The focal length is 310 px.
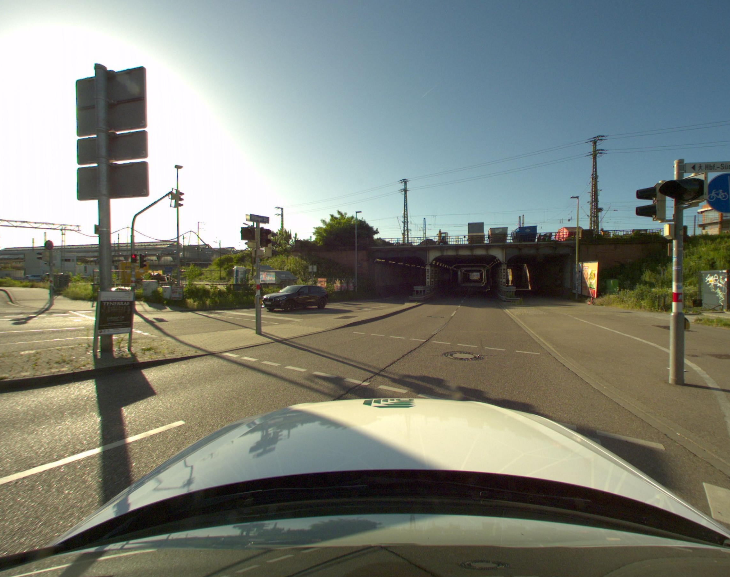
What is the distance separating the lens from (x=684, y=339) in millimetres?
7480

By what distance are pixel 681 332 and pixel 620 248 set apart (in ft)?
78.1

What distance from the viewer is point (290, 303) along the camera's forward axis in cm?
1823

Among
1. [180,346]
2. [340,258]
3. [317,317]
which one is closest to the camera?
[180,346]

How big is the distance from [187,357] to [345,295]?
23.5m

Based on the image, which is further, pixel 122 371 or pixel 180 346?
pixel 180 346

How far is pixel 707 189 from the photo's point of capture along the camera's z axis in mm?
4285

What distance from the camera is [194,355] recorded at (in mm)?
6749

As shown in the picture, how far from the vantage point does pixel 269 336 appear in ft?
30.3

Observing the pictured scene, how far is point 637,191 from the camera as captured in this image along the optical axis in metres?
4.55

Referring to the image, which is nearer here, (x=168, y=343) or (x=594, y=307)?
(x=168, y=343)

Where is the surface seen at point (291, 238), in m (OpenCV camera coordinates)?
(-13.44, -9.17, 58.69)

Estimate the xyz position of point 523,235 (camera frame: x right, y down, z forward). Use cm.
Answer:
(1638, -542, 3091)

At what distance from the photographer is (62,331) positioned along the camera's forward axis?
10.7 metres

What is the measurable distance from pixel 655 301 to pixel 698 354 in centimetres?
1257

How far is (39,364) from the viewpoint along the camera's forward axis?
229 inches

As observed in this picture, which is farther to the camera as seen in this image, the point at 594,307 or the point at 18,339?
the point at 594,307

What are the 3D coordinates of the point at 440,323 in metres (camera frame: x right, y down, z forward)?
(3.00, 1.36, 12.01)

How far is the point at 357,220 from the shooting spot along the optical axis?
37.8 meters

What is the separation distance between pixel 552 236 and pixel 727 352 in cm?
2941

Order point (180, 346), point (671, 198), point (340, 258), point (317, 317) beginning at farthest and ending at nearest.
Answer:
point (340, 258), point (317, 317), point (180, 346), point (671, 198)

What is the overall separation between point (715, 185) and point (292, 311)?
17.0 meters

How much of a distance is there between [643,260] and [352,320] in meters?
28.0
